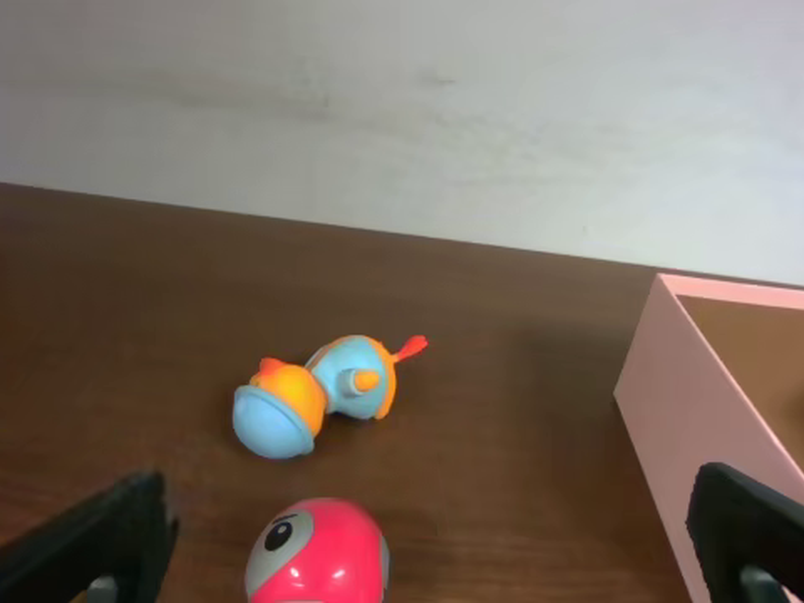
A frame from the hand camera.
Q: If someone wants the gripper to touch the red ball toy at (317, 553), which way, left or right, should they move it in the camera's view?
A: Left.
Q: Suppose the red ball toy at (317, 553) and the blue-and-orange toy at (315, 391) were shifted, keeping their distances from the camera, so it looked straight through both. Which would be at the back, the blue-and-orange toy at (315, 391) or the red ball toy at (317, 553)?
A: The blue-and-orange toy.
